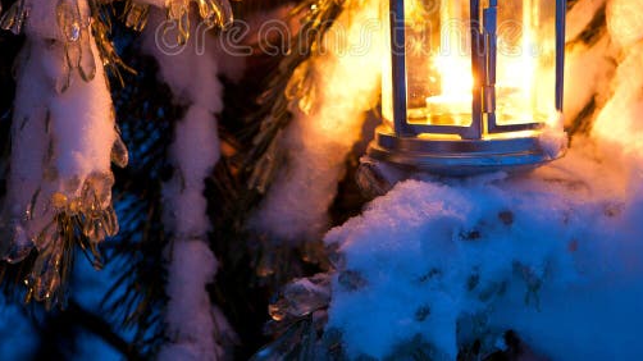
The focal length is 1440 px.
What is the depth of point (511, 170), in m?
0.896
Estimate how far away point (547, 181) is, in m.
0.908
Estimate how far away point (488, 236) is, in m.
0.859
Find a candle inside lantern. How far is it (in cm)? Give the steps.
Position in the image: (451, 91)
Edges: (447, 124), (456, 55)
Apparent size = sqrt((456 - 447)^2 + (124 - 55)^2) = 70 px
Actual size ≈ 4.5 cm
Depth = focal length * actual size / apparent size = 1440 * 4.5 / 70 = 92.6 cm
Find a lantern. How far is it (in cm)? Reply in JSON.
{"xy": [469, 17], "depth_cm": 89.5}
